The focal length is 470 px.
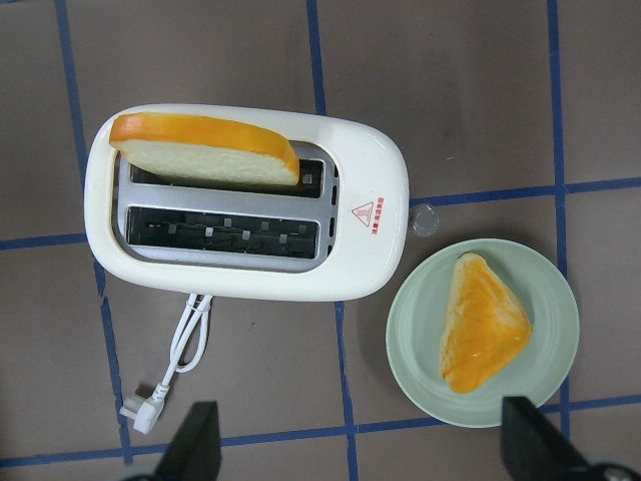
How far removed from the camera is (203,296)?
48.0 cm

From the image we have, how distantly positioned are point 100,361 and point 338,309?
0.851ft

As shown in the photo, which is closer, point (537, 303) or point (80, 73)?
point (80, 73)

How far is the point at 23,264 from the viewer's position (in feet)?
1.583

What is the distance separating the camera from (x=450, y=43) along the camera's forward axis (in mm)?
462

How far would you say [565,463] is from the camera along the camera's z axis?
11.0cm

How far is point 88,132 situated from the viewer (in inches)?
18.37

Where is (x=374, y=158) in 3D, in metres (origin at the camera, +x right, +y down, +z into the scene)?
(0.035, -0.055, 0.314)

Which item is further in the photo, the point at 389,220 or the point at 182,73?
the point at 182,73

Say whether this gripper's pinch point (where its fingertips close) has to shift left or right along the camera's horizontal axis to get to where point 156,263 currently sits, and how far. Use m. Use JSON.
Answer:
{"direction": "left", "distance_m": 0.124}

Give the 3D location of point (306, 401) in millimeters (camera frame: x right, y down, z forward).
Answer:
(-17, 174, 505)

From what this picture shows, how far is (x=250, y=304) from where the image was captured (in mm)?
491

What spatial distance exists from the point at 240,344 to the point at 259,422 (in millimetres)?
90

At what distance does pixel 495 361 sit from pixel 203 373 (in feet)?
0.989

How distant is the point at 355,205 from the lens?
315 millimetres

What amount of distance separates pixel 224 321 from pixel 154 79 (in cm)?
25.5

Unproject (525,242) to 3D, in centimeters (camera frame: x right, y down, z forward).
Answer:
(21.2, 0.2, 48.8)

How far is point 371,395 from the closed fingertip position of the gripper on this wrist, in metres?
0.365

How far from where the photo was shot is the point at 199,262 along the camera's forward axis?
320mm

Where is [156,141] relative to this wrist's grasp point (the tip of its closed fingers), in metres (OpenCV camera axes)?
(-0.098, -0.109, 0.082)

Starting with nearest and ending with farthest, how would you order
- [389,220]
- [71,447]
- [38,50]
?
[389,220], [38,50], [71,447]

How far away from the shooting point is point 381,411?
508 millimetres

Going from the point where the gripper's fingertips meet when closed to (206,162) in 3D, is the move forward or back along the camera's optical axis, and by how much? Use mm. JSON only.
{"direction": "forward", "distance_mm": 116}

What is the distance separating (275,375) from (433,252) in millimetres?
213

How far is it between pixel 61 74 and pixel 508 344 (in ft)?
1.677

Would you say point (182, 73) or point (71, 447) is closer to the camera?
point (182, 73)

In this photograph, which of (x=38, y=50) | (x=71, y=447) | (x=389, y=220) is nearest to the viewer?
(x=389, y=220)
